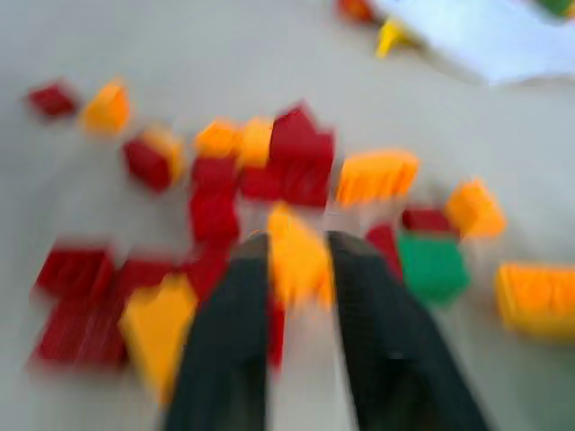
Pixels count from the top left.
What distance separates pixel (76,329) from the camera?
Approx. 16.2cm.
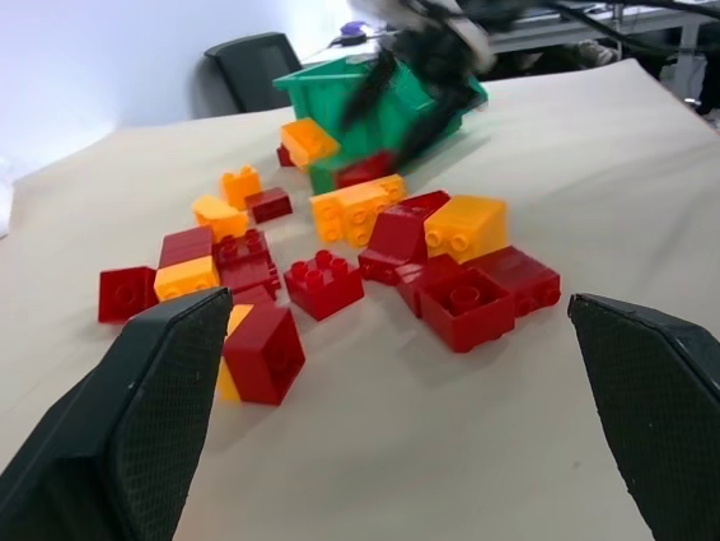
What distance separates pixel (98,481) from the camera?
Approx. 5.7cm.
